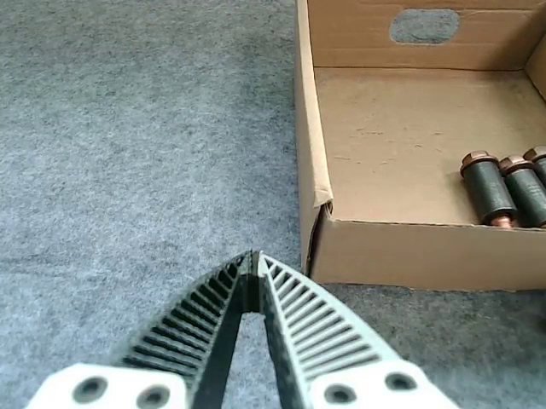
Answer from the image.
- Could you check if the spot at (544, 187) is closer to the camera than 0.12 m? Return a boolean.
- false
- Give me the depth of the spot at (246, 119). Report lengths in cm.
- 26.5 cm
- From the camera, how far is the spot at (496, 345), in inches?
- 6.9 in
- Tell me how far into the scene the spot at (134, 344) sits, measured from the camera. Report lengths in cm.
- 8.7 cm
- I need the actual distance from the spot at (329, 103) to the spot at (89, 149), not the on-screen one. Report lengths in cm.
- 16.4 cm
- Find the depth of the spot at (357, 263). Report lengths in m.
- 0.171 m
